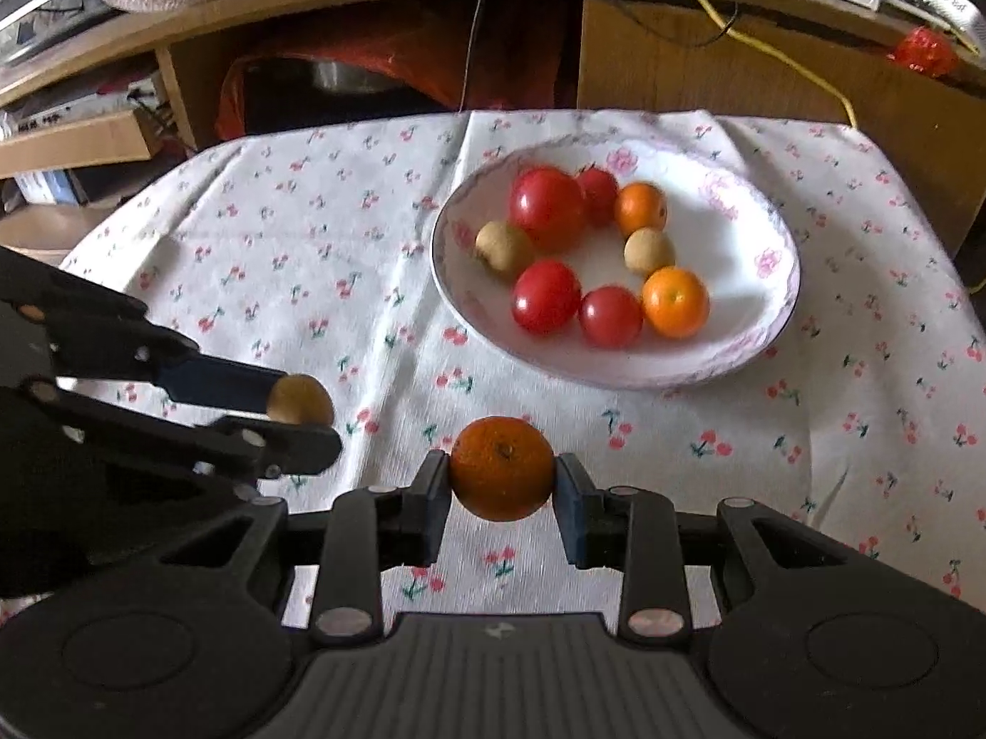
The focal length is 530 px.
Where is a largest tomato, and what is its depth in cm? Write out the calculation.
Location: (547, 199)
Edge pixels: (519, 177), (581, 237)
Apparent size = √((581 − 519)² + (237 − 177)²) = 86 px
Physical size ≈ 4.4 cm
Depth = focal length × physical size ÷ apparent size = 530 × 4.4 ÷ 86 = 27.1 cm
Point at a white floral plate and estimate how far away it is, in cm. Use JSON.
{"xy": [726, 231], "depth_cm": 27.0}
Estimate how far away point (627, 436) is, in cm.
21.7
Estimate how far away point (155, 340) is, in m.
0.157
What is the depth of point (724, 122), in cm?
36.3
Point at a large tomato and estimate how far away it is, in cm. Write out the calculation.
Location: (547, 292)
Edge pixels: (518, 324), (571, 271)
Apparent size = √((571 − 518)² + (324 − 271)²) = 75 px
Physical size ≈ 3.3 cm
Depth = focal length × physical size ÷ apparent size = 530 × 3.3 ÷ 75 = 23.3 cm
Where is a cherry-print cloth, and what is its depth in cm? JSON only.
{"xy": [876, 427], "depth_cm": 19.5}
